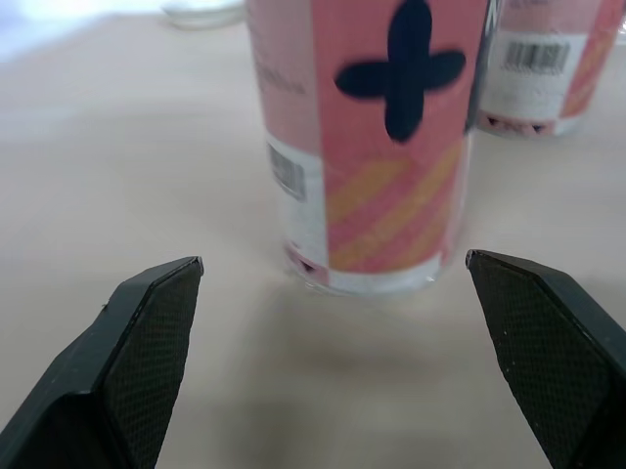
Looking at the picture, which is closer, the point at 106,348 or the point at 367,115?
the point at 106,348

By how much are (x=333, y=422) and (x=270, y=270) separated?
62 millimetres

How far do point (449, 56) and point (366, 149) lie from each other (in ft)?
0.090

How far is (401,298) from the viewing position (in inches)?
5.15

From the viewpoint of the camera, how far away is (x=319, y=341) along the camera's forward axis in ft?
0.388

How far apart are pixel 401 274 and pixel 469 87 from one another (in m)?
0.057

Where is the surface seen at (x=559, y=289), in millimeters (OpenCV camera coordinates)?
(45, 10, 70)

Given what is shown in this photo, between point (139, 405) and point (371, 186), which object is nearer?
point (139, 405)

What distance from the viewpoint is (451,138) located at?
0.326 ft

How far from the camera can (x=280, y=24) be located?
0.085 m

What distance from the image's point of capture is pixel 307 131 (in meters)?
0.097

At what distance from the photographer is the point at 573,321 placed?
0.064 metres

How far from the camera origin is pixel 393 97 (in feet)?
0.286

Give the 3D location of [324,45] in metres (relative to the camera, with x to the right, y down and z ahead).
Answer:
(0.002, -0.041, 0.082)

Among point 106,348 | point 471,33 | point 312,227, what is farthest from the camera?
point 312,227

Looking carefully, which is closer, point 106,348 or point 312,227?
point 106,348

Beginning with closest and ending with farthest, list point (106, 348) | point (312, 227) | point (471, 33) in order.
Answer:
1. point (106, 348)
2. point (471, 33)
3. point (312, 227)

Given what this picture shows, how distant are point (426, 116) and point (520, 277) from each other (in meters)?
0.042

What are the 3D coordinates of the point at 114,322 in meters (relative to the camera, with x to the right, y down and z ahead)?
(-0.034, 0.015, 0.064)

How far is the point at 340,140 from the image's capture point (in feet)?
0.312

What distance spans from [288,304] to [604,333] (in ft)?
0.294

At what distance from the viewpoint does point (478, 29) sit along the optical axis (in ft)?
0.282

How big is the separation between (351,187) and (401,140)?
0.059 feet
